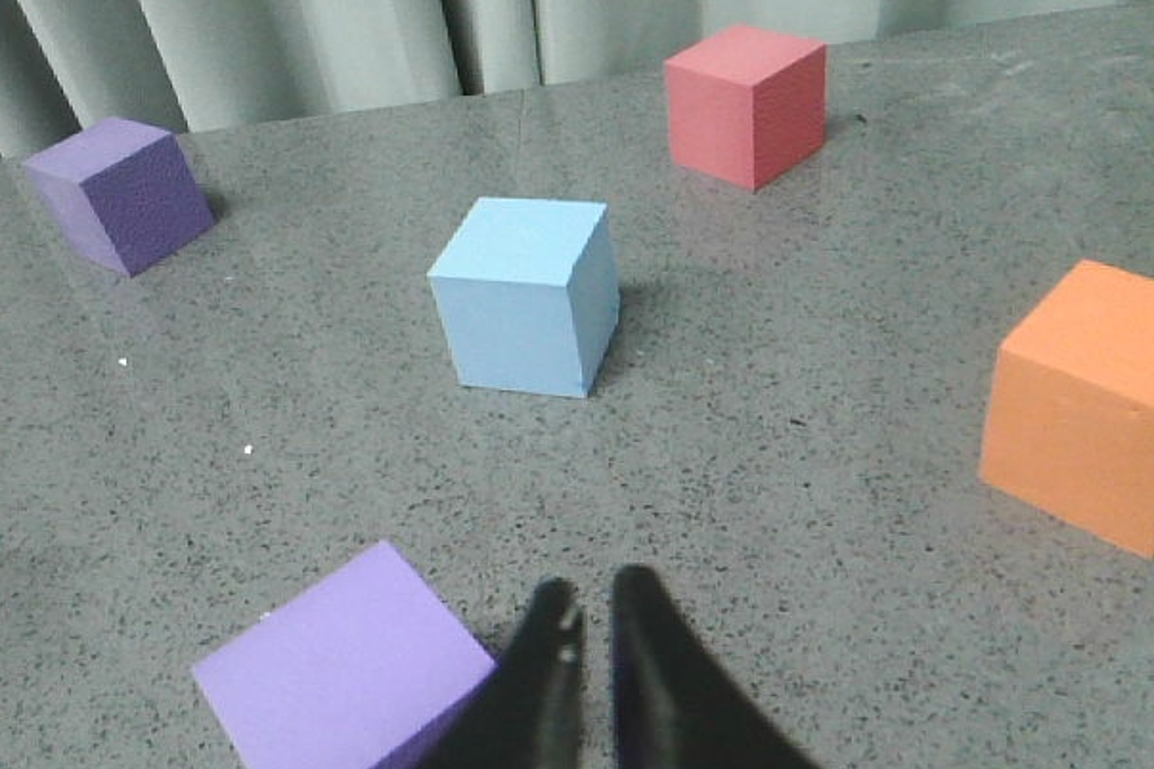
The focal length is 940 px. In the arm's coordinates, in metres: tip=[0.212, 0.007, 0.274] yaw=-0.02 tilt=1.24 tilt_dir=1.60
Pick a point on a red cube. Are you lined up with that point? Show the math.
Red cube: pixel (749, 88)
Going straight down, the gripper lands: below the image
Gap right in the image ≈ 0.062 m
Gap up in the image ≈ 0.390 m
Image right, in the arm's axes = (cos(yaw), sin(yaw)) = (cos(-0.02), sin(-0.02)) = (1.000, -0.020)
Image up, in the arm's axes = (-sin(yaw), cos(yaw)) = (0.020, 1.000)
Move = gap right · image right + gap up · image up = 0.062 · (1.000, -0.020) + 0.390 · (0.020, 1.000) = (0.070, 0.389) m
Target = tip + move = (0.212, 0.007) + (0.070, 0.389) = (0.282, 0.396) m
Distance to move = √(0.070² + 0.389²) = 0.395 m
Lined up (within 0.02 m)? 0.395 ≥ 0.02, so no
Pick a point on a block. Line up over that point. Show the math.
Block: pixel (1097, 404)
Going straight down, the gripper lands: below the image
Gap right in the image ≈ 0.133 m
Gap up in the image ≈ 0.148 m
Image right, in the arm's axes = (cos(yaw), sin(yaw)) = (cos(-0.02), sin(-0.02)) = (1.000, -0.020)
Image up, in the arm's axes = (-sin(yaw), cos(yaw)) = (0.020, 1.000)
Move = gap right · image right + gap up · image up = 0.133 · (1.000, -0.020) + 0.148 · (0.020, 1.000) = (0.136, 0.145) m
Target = tip + move = (0.212, 0.007) + (0.136, 0.145) = (0.348, 0.152) m
Distance to move = √(0.136² + 0.145²) = 0.199 m
Lined up already (within 0.02 m)? 0.199 ≥ 0.02, so no
